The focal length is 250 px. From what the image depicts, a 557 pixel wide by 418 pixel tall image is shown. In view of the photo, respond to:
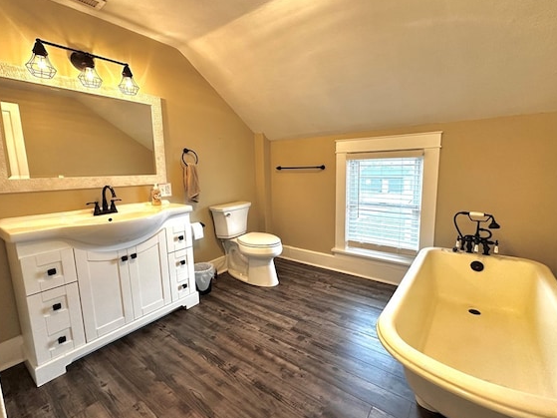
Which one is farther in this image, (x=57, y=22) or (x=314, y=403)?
(x=57, y=22)

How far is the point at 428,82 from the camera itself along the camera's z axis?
6.18ft

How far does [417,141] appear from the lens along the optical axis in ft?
7.66

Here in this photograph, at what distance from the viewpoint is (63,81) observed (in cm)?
183

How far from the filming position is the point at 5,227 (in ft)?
5.13

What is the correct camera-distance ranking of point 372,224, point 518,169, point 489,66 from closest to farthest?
point 489,66, point 518,169, point 372,224

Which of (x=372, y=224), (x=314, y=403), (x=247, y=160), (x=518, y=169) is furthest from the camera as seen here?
(x=247, y=160)

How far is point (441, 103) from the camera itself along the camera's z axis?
6.64 ft

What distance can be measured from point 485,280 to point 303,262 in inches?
75.7

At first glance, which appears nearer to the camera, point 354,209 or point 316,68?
point 316,68

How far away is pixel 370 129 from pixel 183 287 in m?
2.36

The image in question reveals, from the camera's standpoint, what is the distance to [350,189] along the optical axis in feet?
9.37

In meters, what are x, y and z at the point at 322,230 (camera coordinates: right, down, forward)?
(0.55, 0.27, 3.14)

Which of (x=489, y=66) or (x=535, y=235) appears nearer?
(x=489, y=66)

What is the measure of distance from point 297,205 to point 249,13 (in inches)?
81.7

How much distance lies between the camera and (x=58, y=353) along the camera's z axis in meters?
1.65

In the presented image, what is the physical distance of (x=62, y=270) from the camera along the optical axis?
1.61m

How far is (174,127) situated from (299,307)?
6.78 feet

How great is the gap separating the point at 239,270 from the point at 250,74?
2091mm

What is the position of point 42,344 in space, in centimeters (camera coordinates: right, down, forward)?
(-138, 79, 158)

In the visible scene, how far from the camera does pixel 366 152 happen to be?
2.64 m

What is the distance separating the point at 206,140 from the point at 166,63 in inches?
30.5

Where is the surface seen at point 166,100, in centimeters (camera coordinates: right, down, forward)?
(-105, -103, 242)
